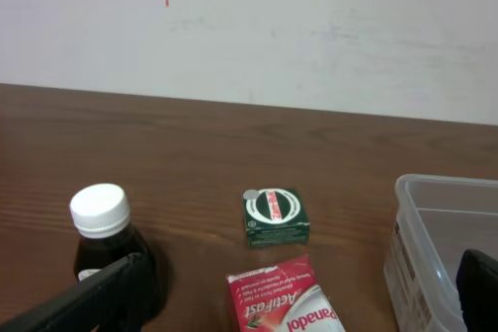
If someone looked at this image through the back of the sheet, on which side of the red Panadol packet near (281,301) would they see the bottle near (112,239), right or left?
Right

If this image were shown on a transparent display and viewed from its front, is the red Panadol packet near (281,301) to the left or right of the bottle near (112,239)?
Right

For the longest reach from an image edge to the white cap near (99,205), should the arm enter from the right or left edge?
Right

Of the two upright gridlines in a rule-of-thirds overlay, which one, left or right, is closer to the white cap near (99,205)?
Left

